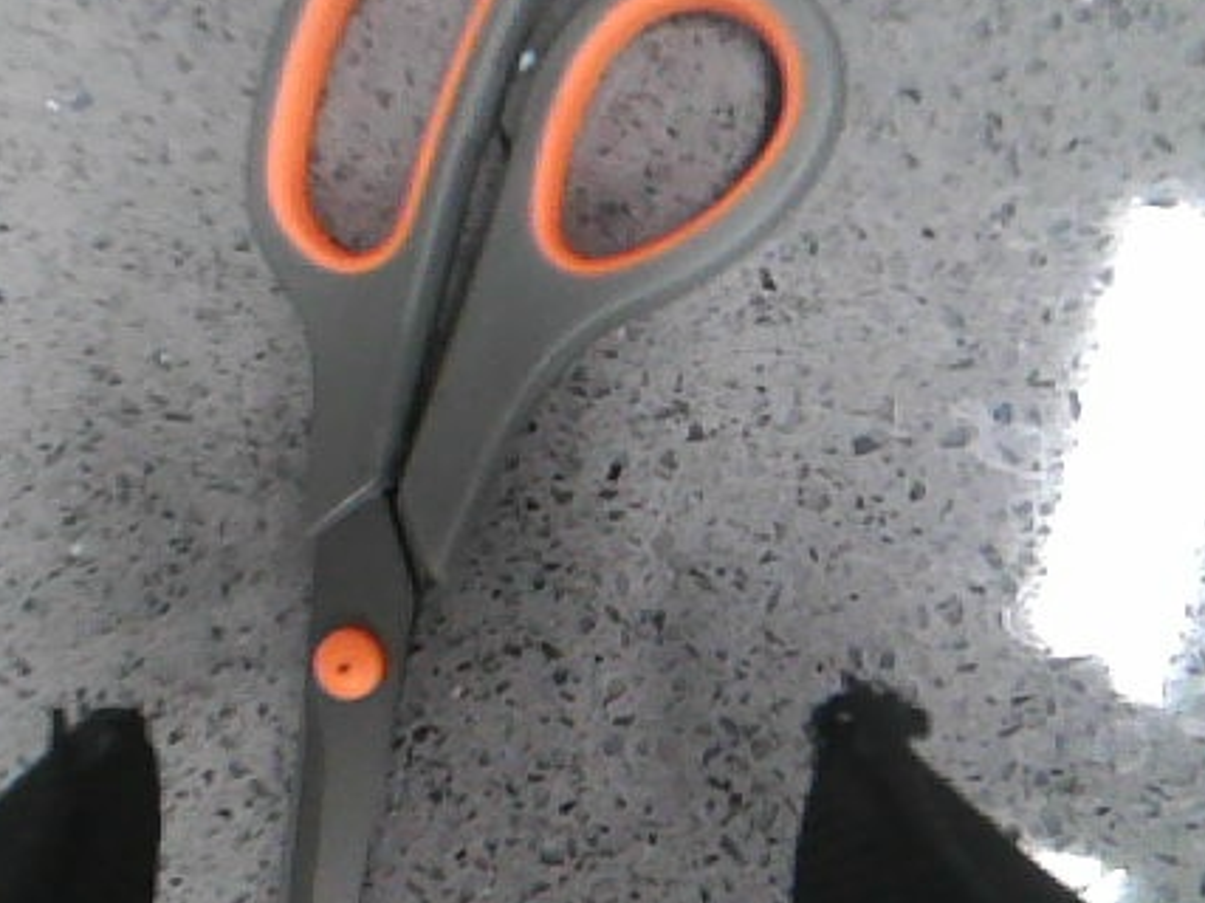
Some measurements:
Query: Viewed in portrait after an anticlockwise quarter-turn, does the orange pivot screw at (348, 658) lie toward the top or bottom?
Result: bottom
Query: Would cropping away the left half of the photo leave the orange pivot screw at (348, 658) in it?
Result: no
